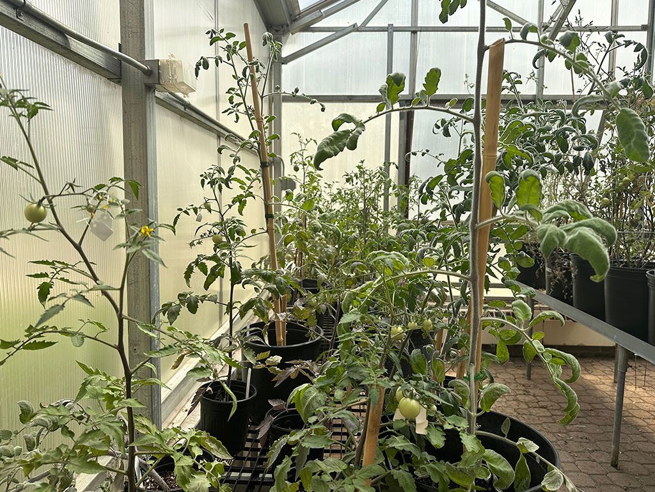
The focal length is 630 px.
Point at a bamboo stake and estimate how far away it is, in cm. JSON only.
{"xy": [486, 169], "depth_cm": 153.9}
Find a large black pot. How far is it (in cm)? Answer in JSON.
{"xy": [288, 355], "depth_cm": 233.4}
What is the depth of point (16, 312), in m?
1.717
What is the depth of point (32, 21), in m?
1.734
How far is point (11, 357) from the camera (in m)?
1.687
